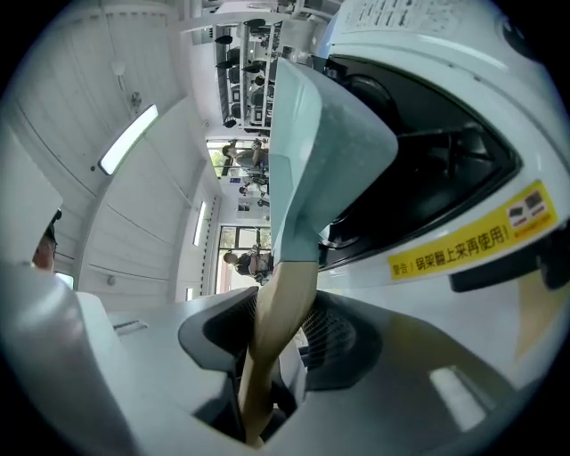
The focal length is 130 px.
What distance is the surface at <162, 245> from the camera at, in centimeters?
208 centimeters
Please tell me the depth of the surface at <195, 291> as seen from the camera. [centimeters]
341 centimeters
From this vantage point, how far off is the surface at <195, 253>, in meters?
3.63 meters
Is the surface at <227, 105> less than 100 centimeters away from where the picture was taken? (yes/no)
no
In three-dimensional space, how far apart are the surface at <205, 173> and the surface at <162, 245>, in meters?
2.61 meters
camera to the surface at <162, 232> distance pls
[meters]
2.08 meters
